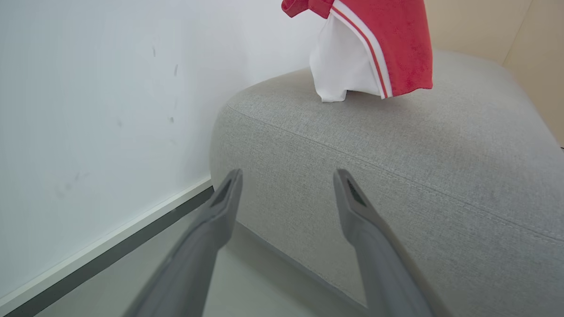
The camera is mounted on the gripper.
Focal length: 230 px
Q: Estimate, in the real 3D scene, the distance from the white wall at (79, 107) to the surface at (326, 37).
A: Going straight from the white wall at (79, 107) to the surface at (326, 37) covers 37.3 centimeters.
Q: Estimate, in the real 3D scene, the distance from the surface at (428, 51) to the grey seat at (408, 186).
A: Going straight from the surface at (428, 51) to the grey seat at (408, 186) covers 16.4 centimeters.
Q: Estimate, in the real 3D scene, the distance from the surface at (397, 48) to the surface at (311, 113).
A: Going straight from the surface at (397, 48) to the surface at (311, 113) covers 12.9 centimeters.
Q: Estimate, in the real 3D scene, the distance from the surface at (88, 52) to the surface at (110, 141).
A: Going straight from the surface at (88, 52) to the surface at (110, 141) covers 14.1 centimeters.
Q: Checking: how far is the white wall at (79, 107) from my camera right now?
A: In camera coordinates, the white wall at (79, 107) has a depth of 34.0 centimeters.
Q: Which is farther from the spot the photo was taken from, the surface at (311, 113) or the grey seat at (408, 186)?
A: Comparing the surface at (311, 113) with the grey seat at (408, 186), the object at greater depth is the surface at (311, 113).
